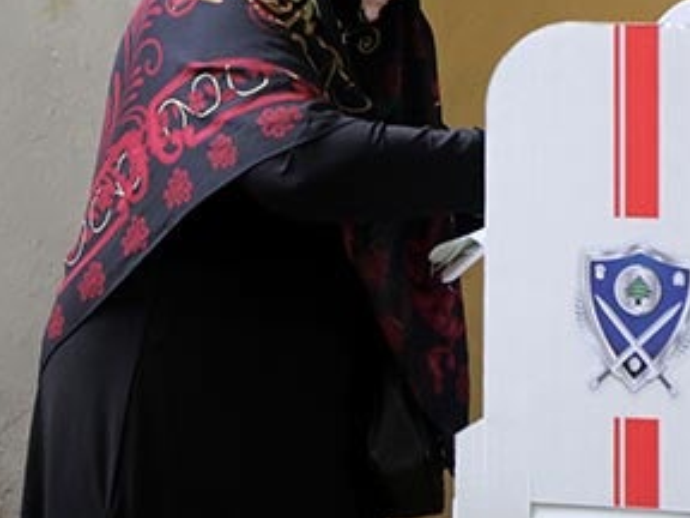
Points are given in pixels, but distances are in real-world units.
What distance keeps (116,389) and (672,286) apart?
1095 mm

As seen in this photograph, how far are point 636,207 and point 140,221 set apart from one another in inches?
38.1

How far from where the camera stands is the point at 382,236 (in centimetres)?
450

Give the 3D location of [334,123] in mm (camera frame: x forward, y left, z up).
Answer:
(4136, 9, 113)

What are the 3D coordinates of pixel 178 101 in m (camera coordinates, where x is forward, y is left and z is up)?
(4.31, 0.14, 0.14)

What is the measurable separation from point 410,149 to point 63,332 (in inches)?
22.9

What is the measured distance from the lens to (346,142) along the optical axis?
412 centimetres

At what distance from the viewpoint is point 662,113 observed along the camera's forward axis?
3.45 metres

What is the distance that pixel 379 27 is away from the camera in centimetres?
475

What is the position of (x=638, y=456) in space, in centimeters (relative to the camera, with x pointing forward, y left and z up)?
(351, -21, -14)

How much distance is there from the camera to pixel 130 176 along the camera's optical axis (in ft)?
14.4

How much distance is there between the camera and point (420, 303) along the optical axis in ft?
15.2

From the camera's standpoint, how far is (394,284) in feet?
14.9

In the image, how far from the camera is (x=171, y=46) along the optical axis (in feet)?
14.3

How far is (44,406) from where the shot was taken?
15.1 ft
